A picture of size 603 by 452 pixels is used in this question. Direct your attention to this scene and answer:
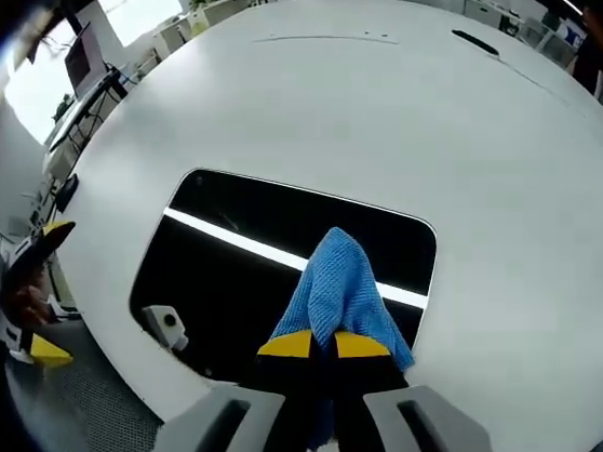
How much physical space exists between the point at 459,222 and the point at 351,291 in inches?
4.29

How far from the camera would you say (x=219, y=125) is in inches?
9.13

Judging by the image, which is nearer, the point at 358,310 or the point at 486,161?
the point at 358,310

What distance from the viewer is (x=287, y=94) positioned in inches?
9.17

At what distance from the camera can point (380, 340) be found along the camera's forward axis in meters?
0.098

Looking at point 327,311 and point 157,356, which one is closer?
point 327,311

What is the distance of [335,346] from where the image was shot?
87mm

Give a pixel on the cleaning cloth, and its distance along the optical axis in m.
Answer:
(336, 292), 0.101 m

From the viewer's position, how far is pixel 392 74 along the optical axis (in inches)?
8.90

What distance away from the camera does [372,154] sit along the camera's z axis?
178 mm

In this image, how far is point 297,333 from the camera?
3.76 inches

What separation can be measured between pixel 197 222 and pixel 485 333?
24.3cm

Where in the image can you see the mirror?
(233, 270)

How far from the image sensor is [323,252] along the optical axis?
0.116 metres

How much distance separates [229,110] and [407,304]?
0.270m

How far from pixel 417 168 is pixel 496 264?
0.336 feet

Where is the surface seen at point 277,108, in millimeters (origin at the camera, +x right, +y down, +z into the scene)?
(-27, -128, 224)

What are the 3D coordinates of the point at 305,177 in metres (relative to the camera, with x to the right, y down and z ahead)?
(0.003, -0.038, 0.179)
